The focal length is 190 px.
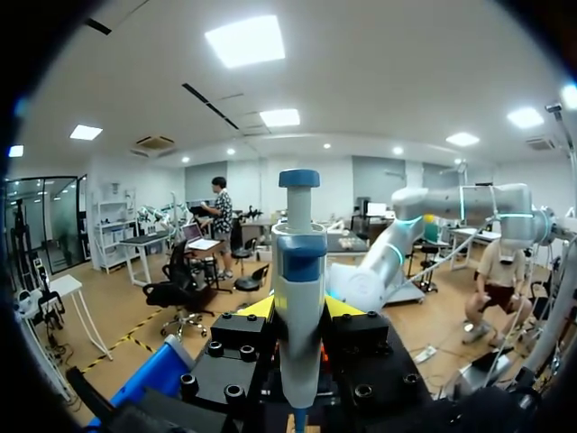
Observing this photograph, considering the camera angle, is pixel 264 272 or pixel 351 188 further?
pixel 351 188

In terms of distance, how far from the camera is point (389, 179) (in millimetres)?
5082

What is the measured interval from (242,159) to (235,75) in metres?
3.874

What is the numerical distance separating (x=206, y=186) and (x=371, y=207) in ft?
16.319

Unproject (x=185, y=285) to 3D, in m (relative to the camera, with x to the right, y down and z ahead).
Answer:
(-0.993, 0.531, 1.425)

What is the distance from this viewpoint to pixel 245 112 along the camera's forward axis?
8.172 feet

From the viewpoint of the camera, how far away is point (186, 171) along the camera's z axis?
17.733ft

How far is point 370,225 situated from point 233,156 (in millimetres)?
4181

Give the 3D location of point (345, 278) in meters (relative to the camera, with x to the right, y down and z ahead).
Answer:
(0.085, 0.093, 0.321)

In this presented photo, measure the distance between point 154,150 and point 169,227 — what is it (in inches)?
99.18

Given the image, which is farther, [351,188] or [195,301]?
[351,188]

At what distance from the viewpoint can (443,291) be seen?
207.0cm

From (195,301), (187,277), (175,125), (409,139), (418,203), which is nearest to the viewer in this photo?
(418,203)

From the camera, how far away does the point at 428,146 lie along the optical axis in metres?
3.379

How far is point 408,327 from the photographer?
59.52 inches

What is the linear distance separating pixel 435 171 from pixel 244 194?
6120 mm

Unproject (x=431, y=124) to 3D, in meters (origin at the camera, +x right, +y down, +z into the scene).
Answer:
(2.353, -1.771, 2.410)

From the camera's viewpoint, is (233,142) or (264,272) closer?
(264,272)

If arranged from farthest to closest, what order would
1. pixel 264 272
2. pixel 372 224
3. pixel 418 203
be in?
pixel 372 224
pixel 264 272
pixel 418 203

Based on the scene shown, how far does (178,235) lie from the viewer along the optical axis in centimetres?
243.4

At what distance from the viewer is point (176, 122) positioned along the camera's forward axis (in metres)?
2.292

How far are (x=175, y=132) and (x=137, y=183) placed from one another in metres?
2.129

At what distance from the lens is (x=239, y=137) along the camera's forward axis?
139.56 inches
